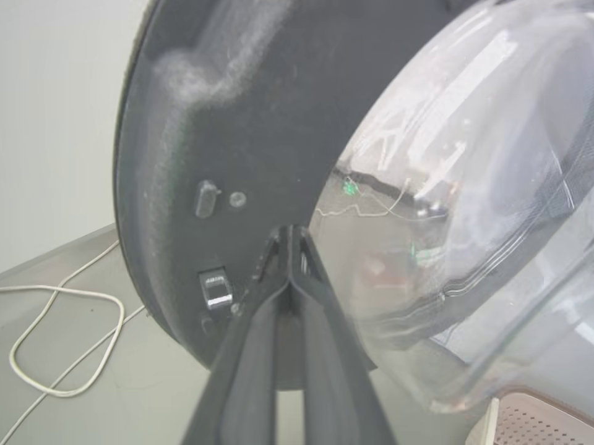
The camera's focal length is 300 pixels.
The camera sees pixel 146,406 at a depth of 535 millimetres.
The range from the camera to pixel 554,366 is 480 millimetres.
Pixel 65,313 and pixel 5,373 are 150 millimetres apart.
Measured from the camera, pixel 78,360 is 608 millimetres away.
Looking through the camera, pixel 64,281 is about 778 millimetres away.
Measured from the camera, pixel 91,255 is 857 millimetres away.
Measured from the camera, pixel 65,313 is 698 millimetres away.
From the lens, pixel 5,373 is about 580 millimetres away.
